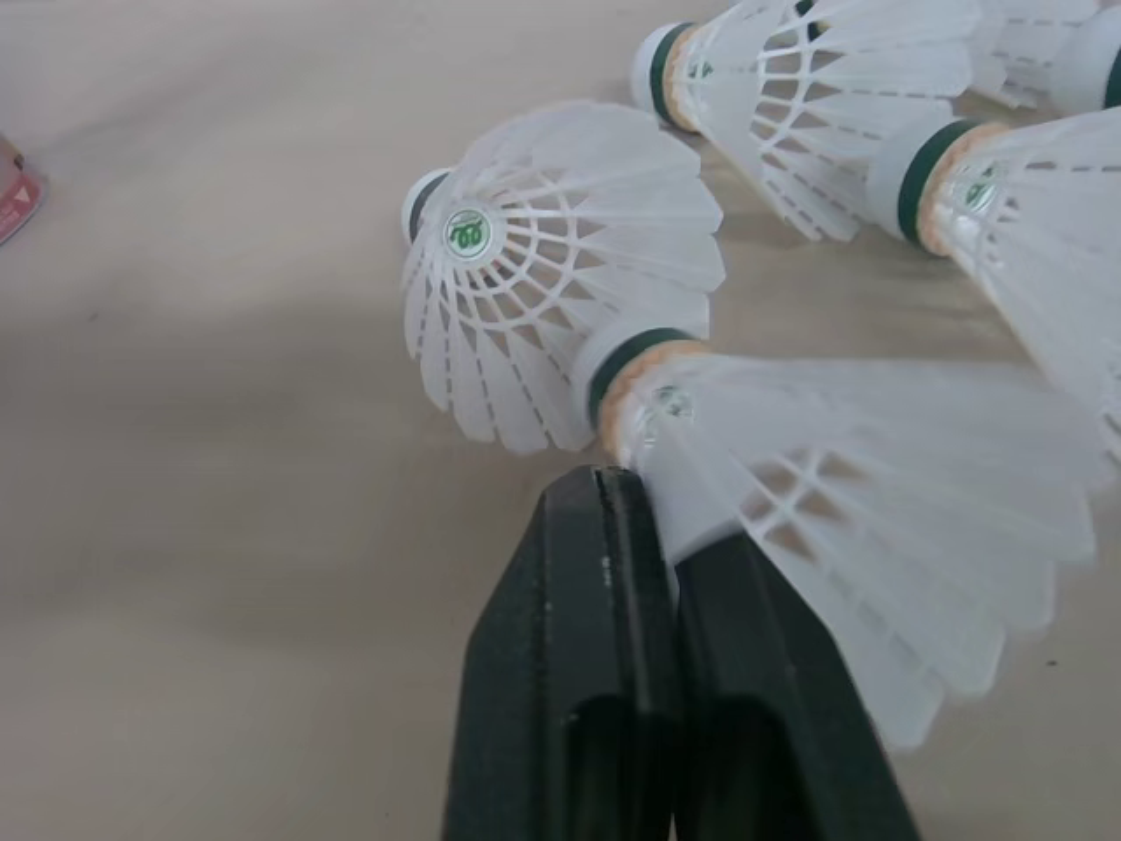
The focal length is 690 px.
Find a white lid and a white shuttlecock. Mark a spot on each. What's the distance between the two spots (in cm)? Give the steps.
White lid: pixel (1079, 70), depth ≈ 14.7 cm
White shuttlecock: pixel (573, 219), depth ≈ 13.7 cm
Offset across the image ≈ 11.4 cm
Depth offset = 14.7 − 13.7 = 1.0 cm
Total distance = √(offset across the image² + depth offset²) = √(11.4² + 1.0²) = 11.4 cm
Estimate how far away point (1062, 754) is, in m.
0.09
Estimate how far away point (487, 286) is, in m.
0.14
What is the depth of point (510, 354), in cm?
13.4
